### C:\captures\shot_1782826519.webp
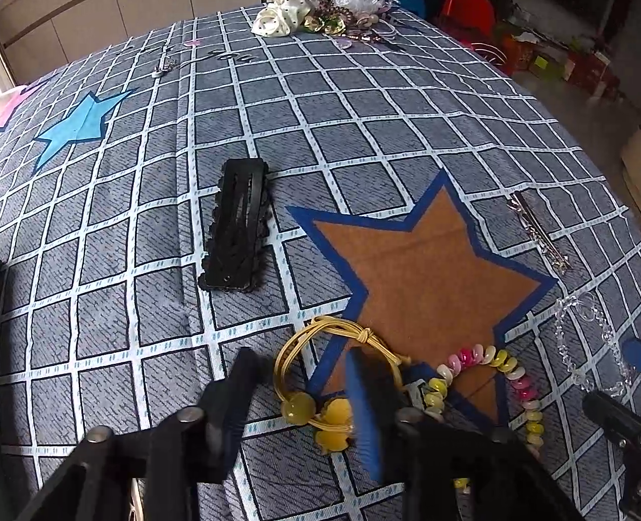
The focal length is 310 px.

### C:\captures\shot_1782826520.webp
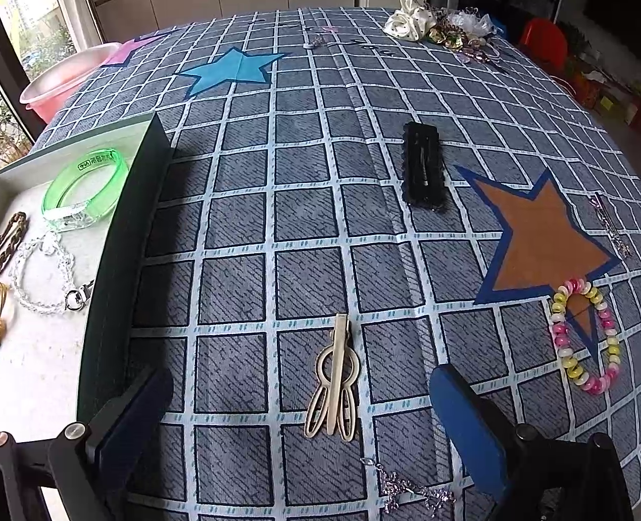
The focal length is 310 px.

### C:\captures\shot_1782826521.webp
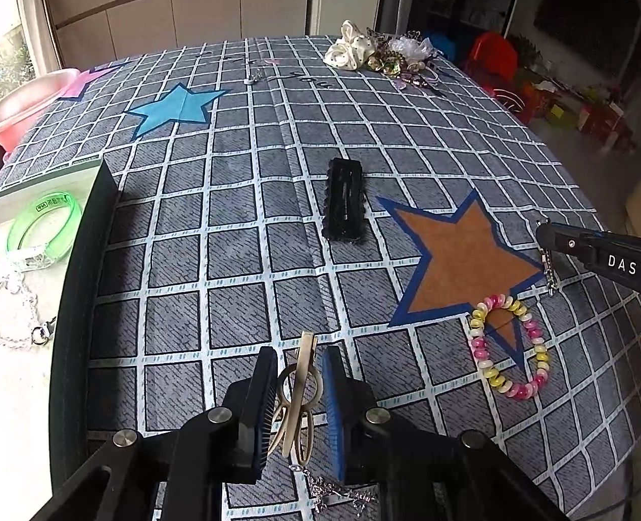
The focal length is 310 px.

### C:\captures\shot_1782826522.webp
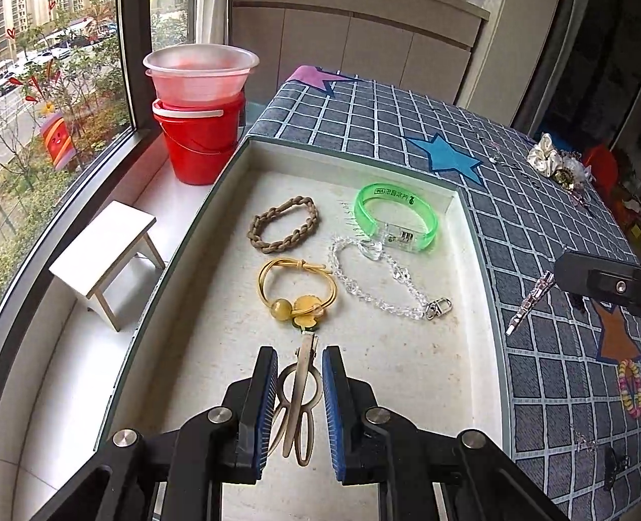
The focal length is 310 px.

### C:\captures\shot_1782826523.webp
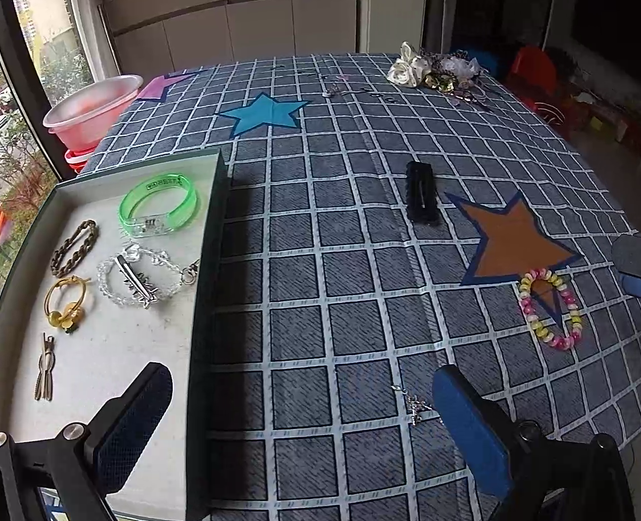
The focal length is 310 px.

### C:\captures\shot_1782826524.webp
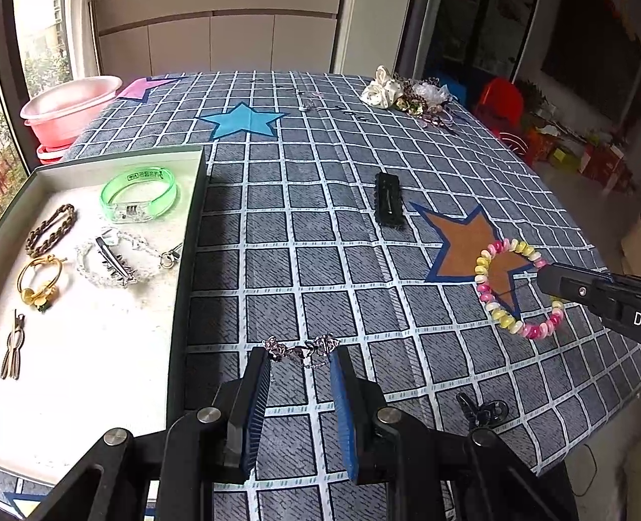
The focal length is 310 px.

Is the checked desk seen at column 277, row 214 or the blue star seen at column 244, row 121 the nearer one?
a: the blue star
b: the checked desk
b
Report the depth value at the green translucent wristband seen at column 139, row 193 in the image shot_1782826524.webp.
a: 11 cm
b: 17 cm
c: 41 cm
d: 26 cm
d
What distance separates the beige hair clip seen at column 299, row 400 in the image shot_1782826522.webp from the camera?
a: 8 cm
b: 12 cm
b
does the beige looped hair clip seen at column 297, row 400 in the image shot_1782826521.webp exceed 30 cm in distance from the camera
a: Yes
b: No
b
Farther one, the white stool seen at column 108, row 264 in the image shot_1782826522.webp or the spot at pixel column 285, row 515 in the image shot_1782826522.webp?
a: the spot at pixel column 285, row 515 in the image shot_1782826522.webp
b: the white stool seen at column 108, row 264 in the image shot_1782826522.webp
b
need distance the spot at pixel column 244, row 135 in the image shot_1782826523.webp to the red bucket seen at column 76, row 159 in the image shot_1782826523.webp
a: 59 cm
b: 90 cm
b
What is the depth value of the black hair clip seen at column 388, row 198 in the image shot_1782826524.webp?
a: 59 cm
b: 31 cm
b
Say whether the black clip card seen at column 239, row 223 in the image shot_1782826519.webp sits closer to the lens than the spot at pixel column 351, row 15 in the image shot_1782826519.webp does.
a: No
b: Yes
b
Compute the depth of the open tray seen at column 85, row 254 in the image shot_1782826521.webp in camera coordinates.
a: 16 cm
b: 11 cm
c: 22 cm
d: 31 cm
a
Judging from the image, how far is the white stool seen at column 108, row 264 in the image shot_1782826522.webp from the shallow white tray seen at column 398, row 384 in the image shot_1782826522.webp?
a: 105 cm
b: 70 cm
b
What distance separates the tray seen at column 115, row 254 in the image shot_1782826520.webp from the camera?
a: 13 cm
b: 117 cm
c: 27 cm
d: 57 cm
a
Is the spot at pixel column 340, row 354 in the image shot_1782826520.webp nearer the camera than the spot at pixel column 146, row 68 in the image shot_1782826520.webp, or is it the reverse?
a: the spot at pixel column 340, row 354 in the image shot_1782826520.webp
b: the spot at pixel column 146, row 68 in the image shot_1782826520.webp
a
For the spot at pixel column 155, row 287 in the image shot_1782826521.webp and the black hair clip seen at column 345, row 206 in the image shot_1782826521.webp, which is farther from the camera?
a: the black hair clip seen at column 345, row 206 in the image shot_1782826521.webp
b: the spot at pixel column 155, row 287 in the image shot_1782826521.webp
a
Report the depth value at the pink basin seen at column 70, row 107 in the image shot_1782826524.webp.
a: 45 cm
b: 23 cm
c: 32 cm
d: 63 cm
d
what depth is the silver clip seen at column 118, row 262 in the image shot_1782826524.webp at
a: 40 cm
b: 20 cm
b
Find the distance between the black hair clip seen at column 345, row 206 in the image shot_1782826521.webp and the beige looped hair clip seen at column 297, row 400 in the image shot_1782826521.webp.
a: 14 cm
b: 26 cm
a
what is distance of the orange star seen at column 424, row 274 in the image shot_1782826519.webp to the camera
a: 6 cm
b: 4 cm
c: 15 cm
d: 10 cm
c
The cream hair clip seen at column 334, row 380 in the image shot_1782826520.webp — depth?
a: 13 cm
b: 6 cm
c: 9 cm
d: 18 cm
a
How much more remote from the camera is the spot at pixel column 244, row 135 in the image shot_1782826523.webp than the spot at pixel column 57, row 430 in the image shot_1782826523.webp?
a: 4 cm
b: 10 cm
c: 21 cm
c
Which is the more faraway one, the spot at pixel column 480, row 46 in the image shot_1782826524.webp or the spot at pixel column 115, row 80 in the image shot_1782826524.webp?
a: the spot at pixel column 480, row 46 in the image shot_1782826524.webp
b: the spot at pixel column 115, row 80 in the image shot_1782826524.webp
a
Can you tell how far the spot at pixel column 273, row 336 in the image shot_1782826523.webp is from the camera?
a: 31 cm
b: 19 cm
b
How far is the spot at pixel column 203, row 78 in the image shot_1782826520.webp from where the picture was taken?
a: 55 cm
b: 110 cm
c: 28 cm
c
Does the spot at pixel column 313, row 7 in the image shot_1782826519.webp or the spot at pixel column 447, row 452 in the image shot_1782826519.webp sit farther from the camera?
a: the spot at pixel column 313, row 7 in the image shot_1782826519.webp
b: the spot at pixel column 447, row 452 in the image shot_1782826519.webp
a
